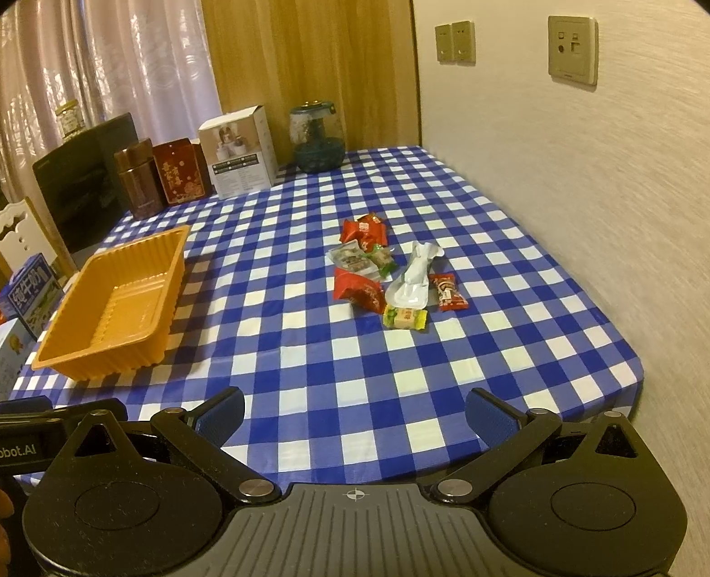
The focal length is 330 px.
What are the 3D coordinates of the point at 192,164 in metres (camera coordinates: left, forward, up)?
(0.385, 0.704, 0.301)

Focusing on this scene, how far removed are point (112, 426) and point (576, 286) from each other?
0.462 metres

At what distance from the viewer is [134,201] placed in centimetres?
70.5

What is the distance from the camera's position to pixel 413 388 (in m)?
0.293

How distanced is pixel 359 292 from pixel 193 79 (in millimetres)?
1597

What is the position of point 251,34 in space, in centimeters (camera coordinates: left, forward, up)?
(24.8, 61.9, 62.0)

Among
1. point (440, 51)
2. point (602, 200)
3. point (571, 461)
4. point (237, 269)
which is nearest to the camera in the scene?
point (571, 461)

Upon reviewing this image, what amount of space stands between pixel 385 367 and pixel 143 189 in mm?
747

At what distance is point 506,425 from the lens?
0.091m

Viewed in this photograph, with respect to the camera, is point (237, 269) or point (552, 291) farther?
point (237, 269)

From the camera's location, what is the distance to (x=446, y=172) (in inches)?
27.29

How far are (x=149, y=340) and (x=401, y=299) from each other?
0.285 meters

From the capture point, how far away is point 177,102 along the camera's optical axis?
1349 mm

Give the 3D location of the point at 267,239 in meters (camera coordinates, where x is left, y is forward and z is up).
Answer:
(0.144, 0.546, 0.082)

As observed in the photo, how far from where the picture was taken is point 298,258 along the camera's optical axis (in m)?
0.488

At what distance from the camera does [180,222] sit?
67.5 cm

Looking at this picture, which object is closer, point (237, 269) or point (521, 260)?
point (521, 260)

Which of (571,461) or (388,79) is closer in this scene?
(571,461)

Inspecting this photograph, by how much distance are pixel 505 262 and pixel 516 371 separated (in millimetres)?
185

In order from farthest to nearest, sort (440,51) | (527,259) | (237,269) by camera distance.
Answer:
(440,51)
(237,269)
(527,259)

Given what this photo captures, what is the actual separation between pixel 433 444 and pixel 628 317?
267 millimetres

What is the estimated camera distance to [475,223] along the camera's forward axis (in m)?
0.513

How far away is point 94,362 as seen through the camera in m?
0.311
